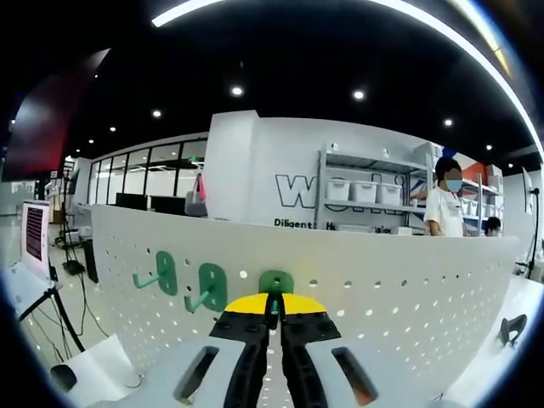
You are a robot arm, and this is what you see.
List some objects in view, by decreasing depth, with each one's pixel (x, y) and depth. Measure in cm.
- black office monitor: [173, 206], 308.4 cm
- metal shelving rack: [327, 159], 209.4 cm
- white storage bin: [336, 189], 193.0 cm
- white storage bin: [361, 191], 186.9 cm
- black office monitor: [122, 200], 186.8 cm
- white storage bin: [387, 194], 179.2 cm
- green plastic hook: [166, 274], 13.9 cm

